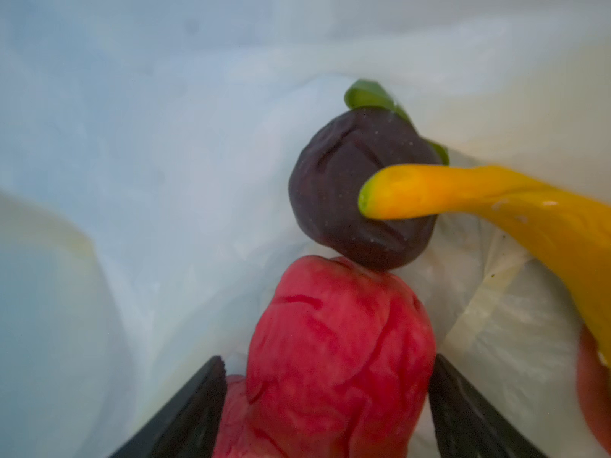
TCP lateral offset to the red fruit at [343, 350] (mm; count right as positive):
7
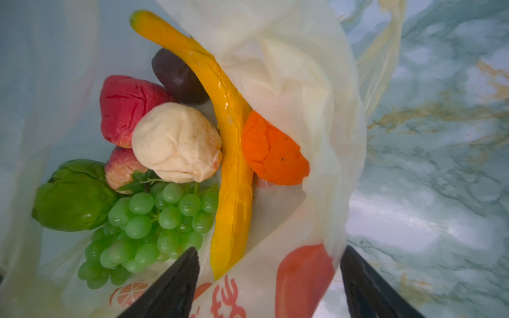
TCP lateral offset to the round orange toy fruit (mm; use signs: + is right):
4
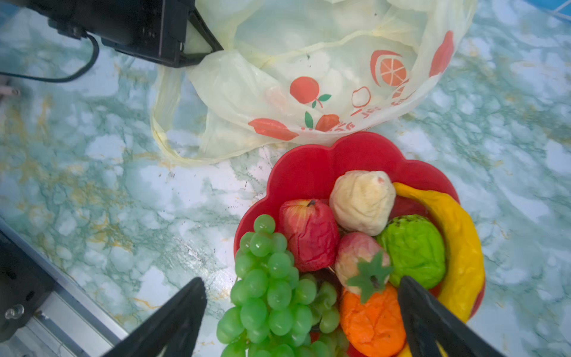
TCP lateral offset to the bumpy green fruit (mm; positive means right):
110
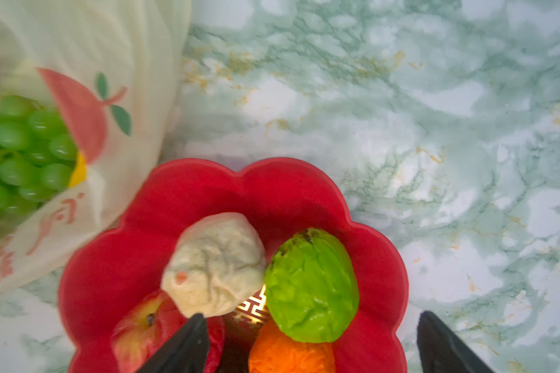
TCP lateral offset to the bumpy green fruit at [312, 288] (mm; use signs: + is right):
4
